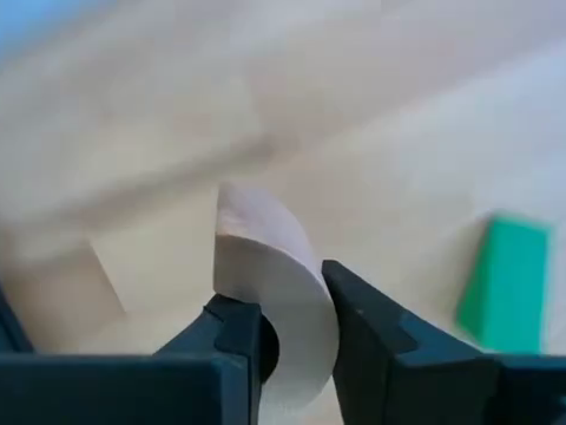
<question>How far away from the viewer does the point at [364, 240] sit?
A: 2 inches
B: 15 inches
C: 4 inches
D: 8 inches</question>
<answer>D</answer>
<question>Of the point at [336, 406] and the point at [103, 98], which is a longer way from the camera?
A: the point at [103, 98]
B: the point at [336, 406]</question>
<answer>A</answer>
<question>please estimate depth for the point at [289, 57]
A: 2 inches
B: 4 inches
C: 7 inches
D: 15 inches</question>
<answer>C</answer>
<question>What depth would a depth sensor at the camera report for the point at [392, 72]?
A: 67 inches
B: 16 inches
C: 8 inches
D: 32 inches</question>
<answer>C</answer>
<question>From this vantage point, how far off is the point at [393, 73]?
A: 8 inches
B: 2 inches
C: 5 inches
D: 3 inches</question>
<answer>A</answer>
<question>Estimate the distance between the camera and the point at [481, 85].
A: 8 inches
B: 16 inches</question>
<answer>A</answer>
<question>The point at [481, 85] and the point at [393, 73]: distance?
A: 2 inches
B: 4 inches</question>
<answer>A</answer>
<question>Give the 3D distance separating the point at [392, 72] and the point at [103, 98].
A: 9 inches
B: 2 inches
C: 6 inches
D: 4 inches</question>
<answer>C</answer>
